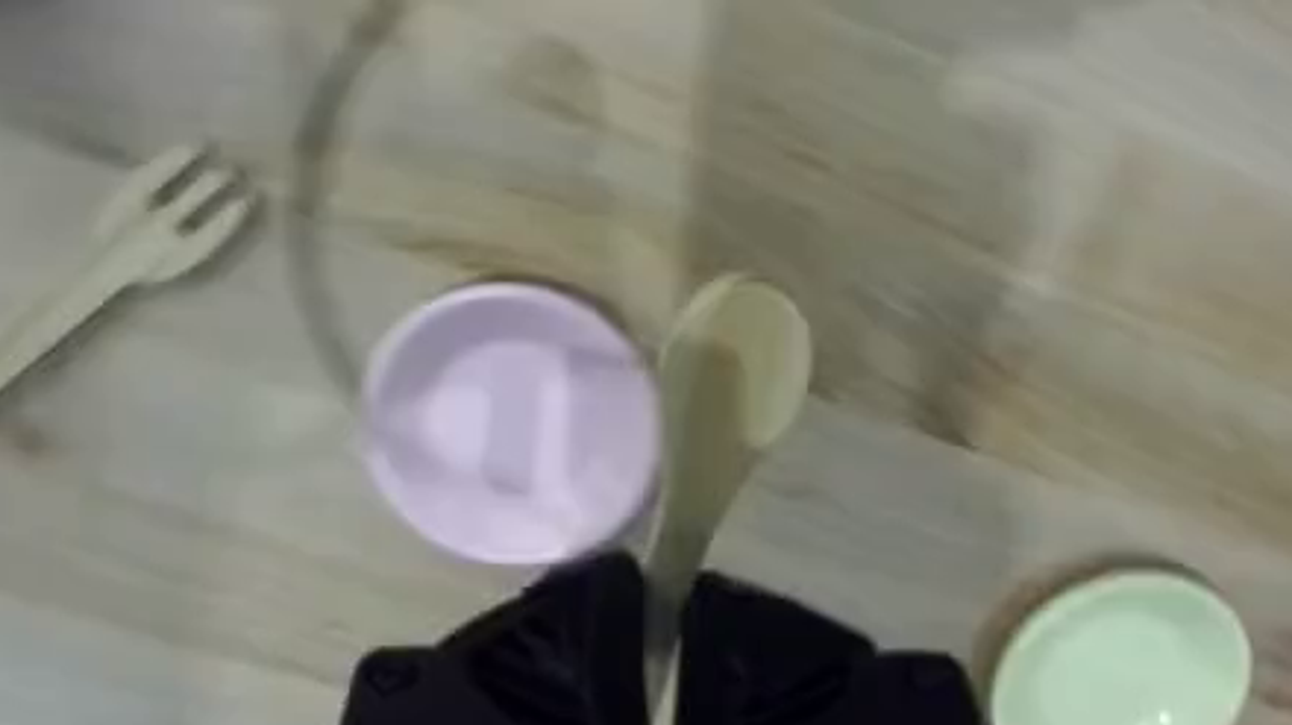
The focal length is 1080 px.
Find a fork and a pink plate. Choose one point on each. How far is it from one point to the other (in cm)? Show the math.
Fork: at (177, 209), depth ≈ 26.6 cm
Pink plate: at (509, 391), depth ≈ 28.6 cm
Offset in the image plane ≈ 9.0 cm
Depth offset = 28.6 - 26.6 = 2.0 cm
Distance = sqrt(offset in the image plane^2 + depth offset^2) = sqrt(9.0^2 + 2.0^2) = 9.2 cm
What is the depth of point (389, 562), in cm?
31.0
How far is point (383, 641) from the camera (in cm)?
32.1
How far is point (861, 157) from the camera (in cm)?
27.1
